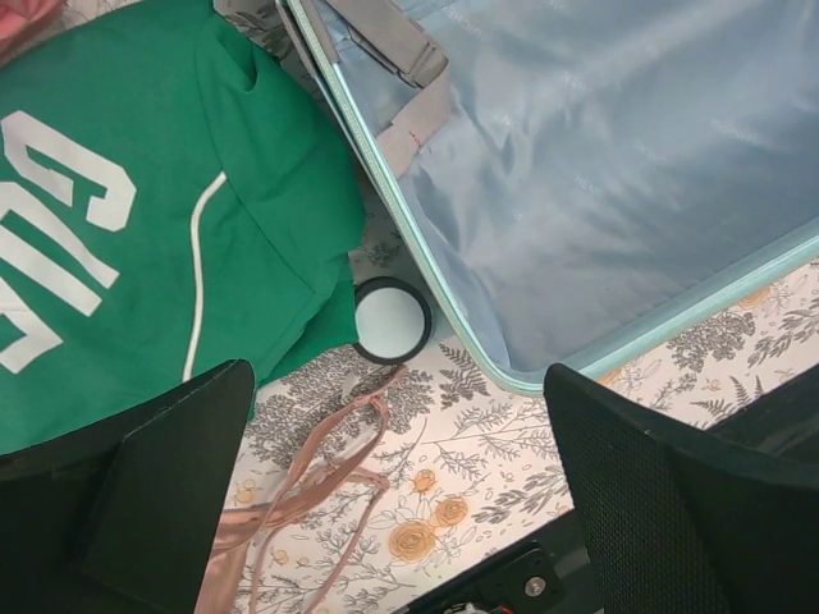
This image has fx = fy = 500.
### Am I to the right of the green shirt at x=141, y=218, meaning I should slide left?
yes

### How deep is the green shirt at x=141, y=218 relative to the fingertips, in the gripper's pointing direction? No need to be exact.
0.13 m

